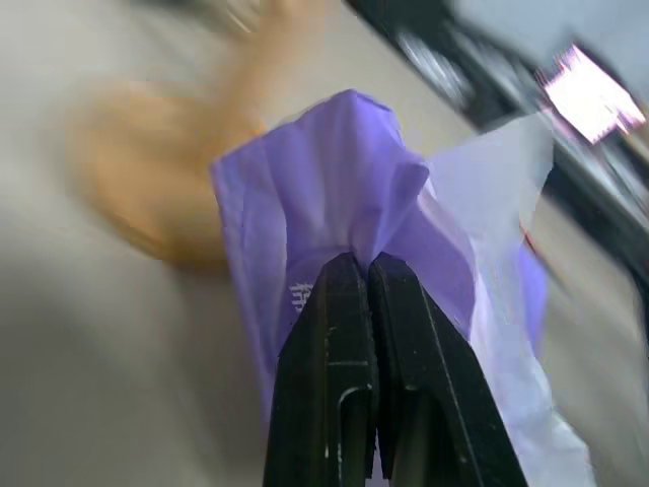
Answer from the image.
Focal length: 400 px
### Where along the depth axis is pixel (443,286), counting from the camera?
107 mm

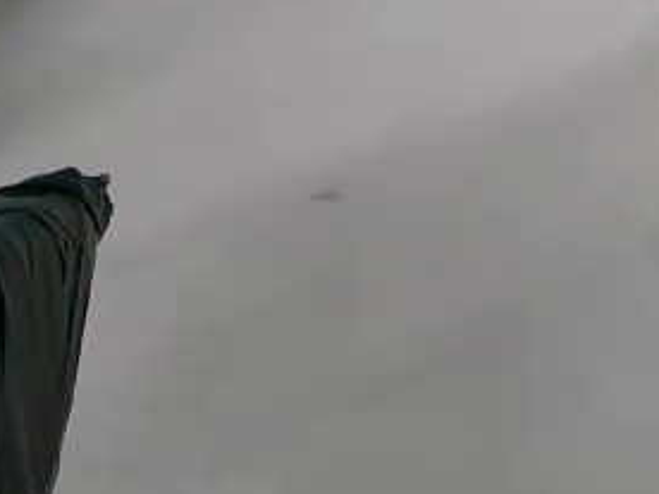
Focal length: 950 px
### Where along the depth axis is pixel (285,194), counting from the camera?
302 mm

